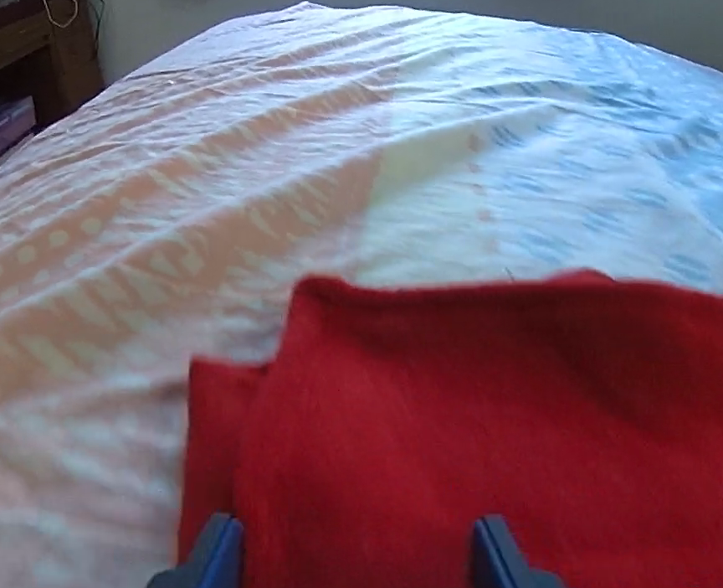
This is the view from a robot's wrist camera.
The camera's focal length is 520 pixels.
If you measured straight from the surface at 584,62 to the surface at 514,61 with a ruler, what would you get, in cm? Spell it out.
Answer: seventeen centimetres
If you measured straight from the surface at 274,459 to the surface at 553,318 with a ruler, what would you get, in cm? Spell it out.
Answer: eleven centimetres
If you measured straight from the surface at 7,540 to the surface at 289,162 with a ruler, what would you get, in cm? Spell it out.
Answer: twenty-four centimetres
